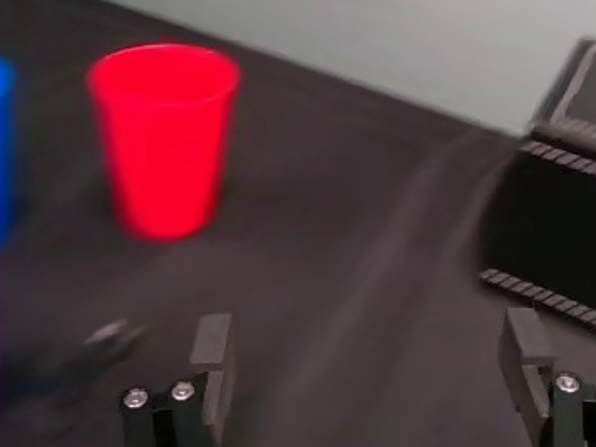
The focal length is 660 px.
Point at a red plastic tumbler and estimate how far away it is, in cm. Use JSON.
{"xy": [173, 154], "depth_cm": 29.2}
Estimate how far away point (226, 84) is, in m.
0.313
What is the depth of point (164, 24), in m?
0.553
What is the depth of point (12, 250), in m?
0.311
